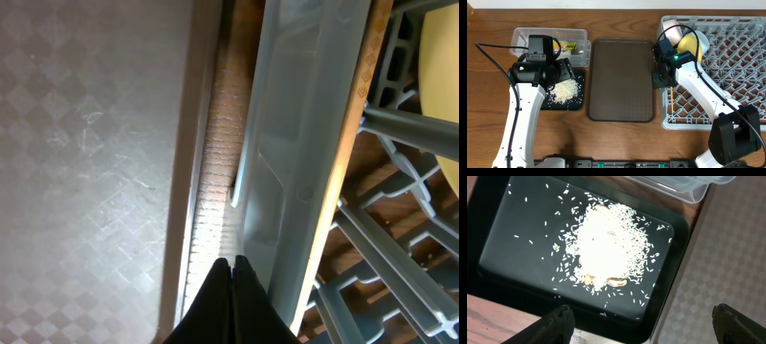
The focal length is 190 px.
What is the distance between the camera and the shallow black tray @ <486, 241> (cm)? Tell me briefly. It's about 26.8 centimeters away.
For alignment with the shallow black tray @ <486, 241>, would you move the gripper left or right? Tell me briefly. The answer is left.
